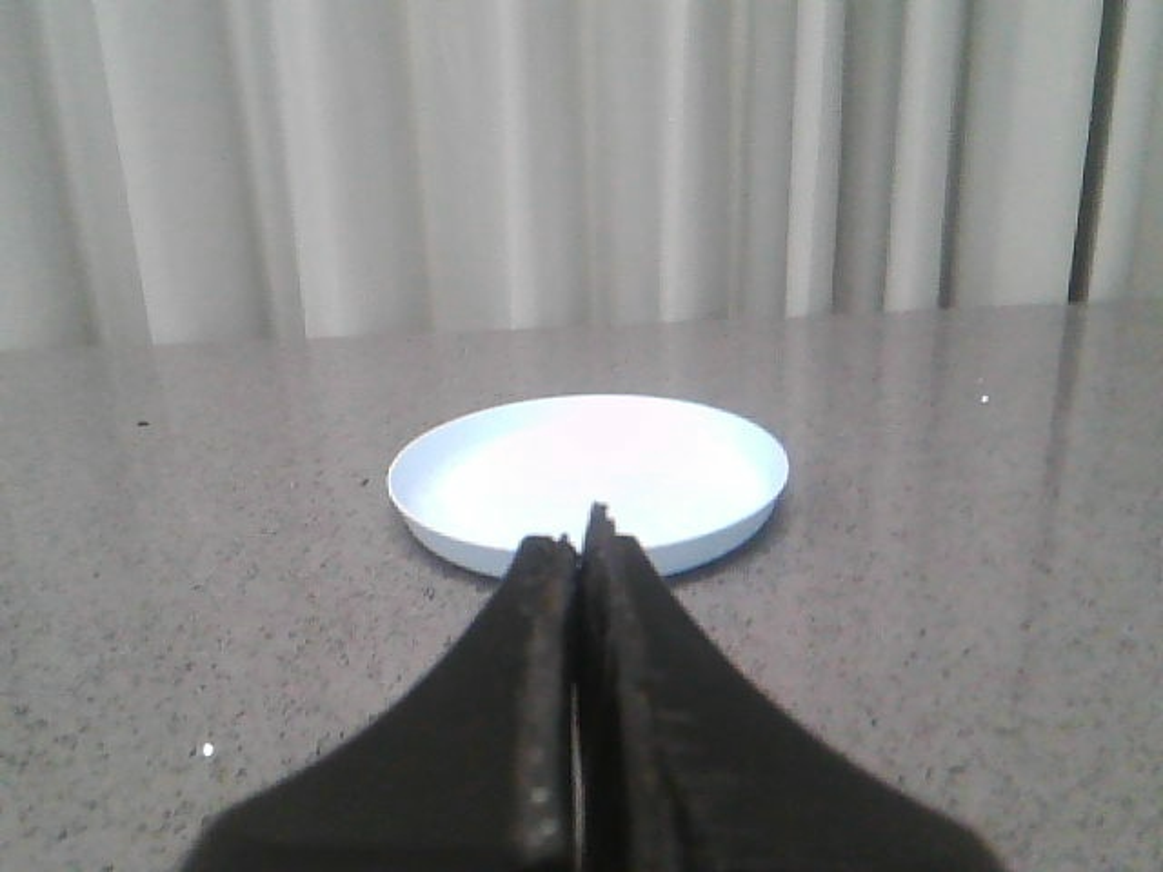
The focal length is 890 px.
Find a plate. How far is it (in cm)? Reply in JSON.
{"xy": [687, 476], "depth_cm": 44.3}
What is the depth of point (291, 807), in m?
0.06
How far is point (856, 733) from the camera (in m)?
0.26
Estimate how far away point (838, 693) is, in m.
0.28
